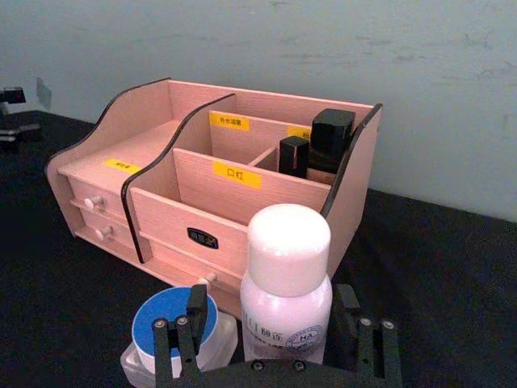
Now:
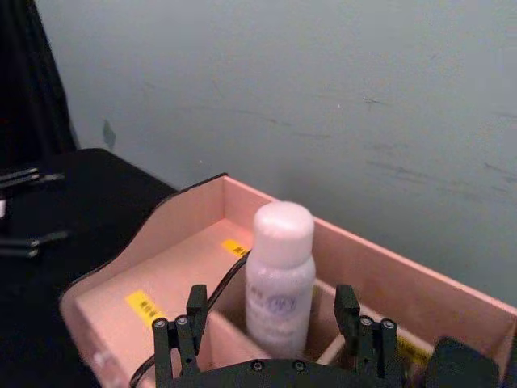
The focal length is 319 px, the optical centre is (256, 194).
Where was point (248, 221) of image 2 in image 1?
hidden
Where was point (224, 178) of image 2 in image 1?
[169, 81]
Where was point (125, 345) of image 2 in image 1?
[110, 182]
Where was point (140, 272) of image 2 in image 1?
[110, 151]
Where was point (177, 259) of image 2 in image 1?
[138, 142]
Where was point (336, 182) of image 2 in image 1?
[260, 80]
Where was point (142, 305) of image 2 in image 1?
[118, 164]
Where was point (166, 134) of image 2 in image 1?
[106, 76]
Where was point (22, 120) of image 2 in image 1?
out of view
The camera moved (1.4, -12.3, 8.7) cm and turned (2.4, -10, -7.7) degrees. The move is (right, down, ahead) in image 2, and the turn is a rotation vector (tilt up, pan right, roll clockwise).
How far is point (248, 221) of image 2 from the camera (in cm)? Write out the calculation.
In image 1: hidden, so can't triangulate
Depth ≈ 34.4 cm
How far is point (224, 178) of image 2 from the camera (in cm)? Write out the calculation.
In image 1: (169, 81)
Lens distortion: small
Corrected for the turn = (169, 81) rotated by (-2.4, 10, 7.7) degrees = (242, 92)
Disparity in y = 92 - 178 = -86 px
Pixels from centre = 92 - 194 = -102 px
Depth = (focal length × move down - pixels from centre × move ahead) / disparity = (319 × (-12.3) - (-102) × 8.7) / (-86) = (-3923.7 - (-887.4)) / (-86) = -3036.3 / (-86) = 35.3 cm
